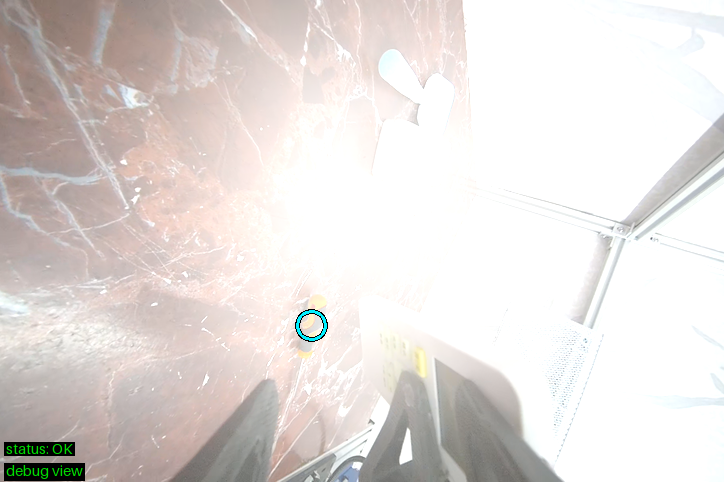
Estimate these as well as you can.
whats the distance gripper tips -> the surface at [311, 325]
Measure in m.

Around 0.236 m.

